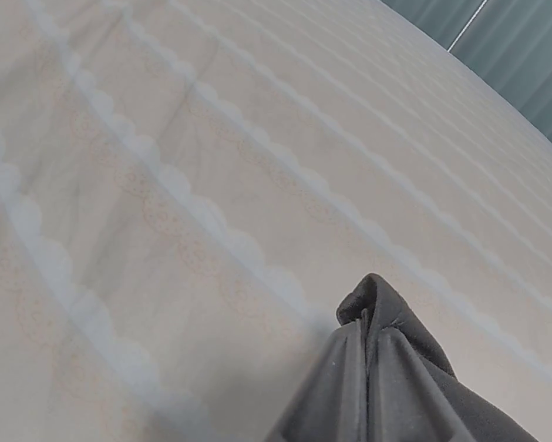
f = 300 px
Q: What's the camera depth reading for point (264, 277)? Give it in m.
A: approximately 0.164 m
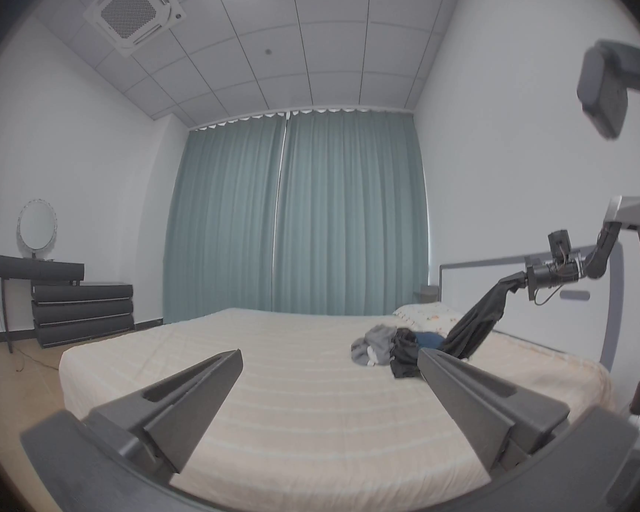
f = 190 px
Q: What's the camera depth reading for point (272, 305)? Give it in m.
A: approximately 2.027 m
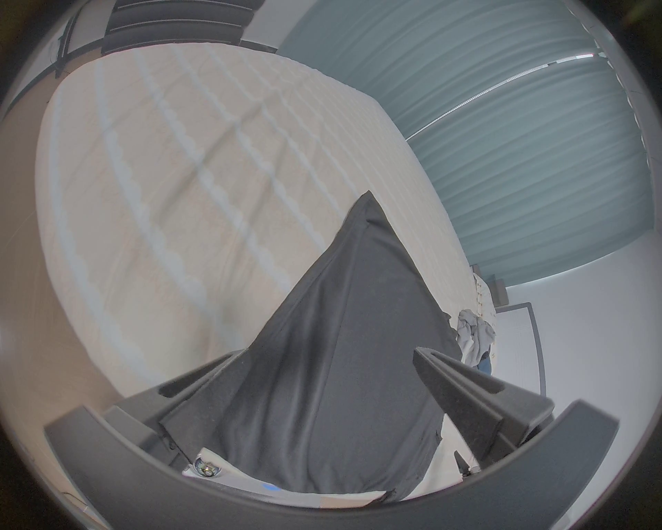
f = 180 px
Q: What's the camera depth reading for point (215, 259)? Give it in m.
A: approximately 0.145 m
